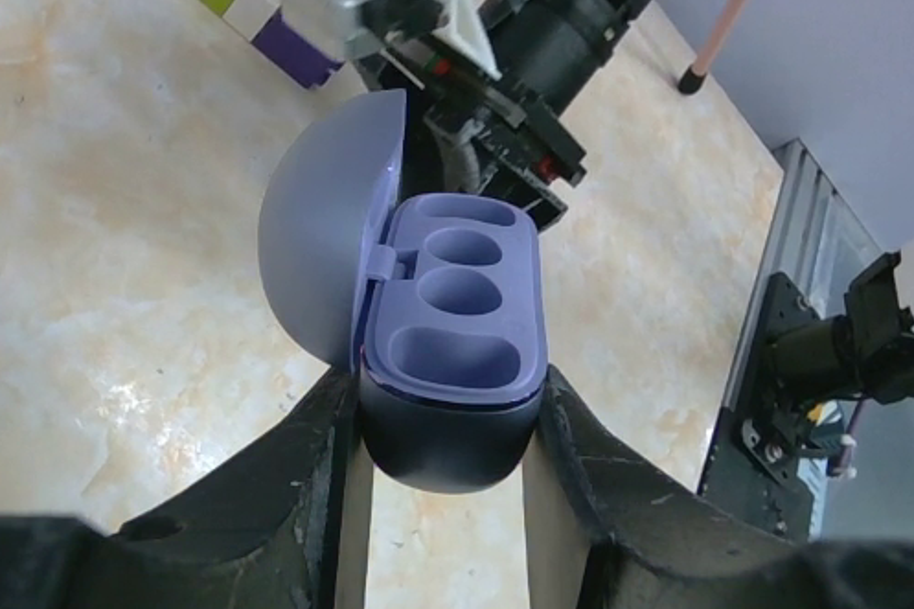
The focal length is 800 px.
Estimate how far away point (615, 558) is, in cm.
6.5
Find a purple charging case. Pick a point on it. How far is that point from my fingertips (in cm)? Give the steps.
Where the fingertips would meet: pixel (445, 383), depth: about 14.9 cm
Purple charging case: pixel (401, 284), depth: about 12.0 cm
Forward = object depth - fingertip depth = 12.0 - 14.9 = -2.9 cm
Right of the fingertips: about -0.6 cm
Down from the fingertips: about -1.9 cm
Distance = sqrt(forward^2 + right^2 + down^2) = sqrt((-2.9)^2 + (-0.6)^2 + (-1.9)^2) = 3.5 cm
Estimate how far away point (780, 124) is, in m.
0.85
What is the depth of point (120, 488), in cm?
31.0
